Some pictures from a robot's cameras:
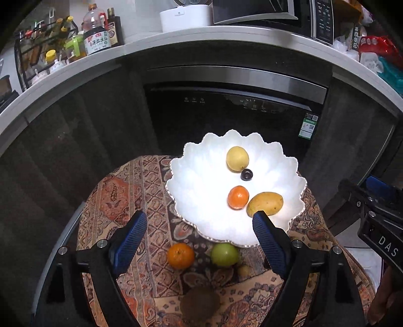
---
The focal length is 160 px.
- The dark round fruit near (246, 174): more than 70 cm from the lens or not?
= No
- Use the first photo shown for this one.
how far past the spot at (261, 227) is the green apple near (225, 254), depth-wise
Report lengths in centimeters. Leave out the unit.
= 12.4
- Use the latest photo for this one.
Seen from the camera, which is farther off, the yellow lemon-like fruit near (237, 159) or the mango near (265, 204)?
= yellow lemon-like fruit
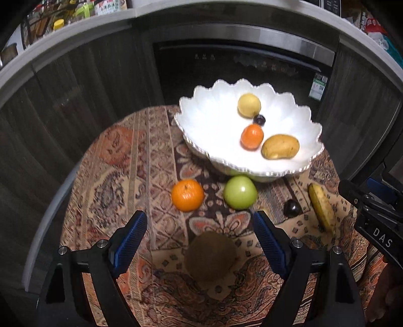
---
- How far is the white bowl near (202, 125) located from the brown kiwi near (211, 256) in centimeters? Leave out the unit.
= 23.7
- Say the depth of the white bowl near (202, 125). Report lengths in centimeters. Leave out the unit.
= 30.1
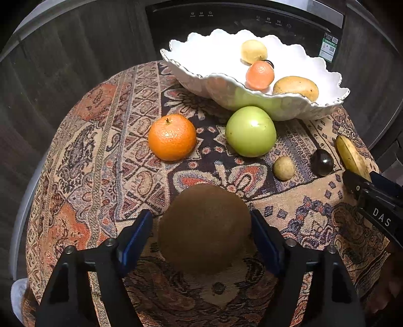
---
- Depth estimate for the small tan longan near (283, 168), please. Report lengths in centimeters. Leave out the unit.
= 12.5
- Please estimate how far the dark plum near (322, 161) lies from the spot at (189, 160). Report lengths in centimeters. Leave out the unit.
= 14.0
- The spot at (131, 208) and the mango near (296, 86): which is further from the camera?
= mango near (296, 86)
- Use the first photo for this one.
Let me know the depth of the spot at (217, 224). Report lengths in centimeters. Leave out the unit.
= 28.4
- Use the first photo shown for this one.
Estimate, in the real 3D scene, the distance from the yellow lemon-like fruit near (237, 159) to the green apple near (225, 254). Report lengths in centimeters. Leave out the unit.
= 20.8
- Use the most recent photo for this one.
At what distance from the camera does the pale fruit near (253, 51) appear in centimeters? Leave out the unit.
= 20.7
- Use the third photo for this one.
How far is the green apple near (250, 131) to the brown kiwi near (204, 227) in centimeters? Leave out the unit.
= 8.7
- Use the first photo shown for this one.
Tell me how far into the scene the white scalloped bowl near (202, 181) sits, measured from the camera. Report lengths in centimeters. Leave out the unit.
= 35.4
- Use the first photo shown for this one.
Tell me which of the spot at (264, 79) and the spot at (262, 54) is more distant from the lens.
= spot at (264, 79)
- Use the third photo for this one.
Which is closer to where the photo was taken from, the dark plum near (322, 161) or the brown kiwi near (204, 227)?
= brown kiwi
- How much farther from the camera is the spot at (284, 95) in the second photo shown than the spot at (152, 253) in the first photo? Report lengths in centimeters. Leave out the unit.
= 4.1
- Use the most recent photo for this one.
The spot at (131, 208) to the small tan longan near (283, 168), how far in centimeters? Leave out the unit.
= 14.5
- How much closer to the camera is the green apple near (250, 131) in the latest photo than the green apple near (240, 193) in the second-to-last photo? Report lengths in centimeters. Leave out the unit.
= 7.7
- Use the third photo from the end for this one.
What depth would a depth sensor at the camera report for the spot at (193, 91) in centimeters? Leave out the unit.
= 43.7
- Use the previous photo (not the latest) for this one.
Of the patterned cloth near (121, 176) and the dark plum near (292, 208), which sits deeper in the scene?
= patterned cloth
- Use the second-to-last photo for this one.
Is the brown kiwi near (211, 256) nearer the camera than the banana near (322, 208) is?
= Yes
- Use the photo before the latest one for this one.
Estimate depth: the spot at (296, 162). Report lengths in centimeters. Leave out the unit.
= 23.7
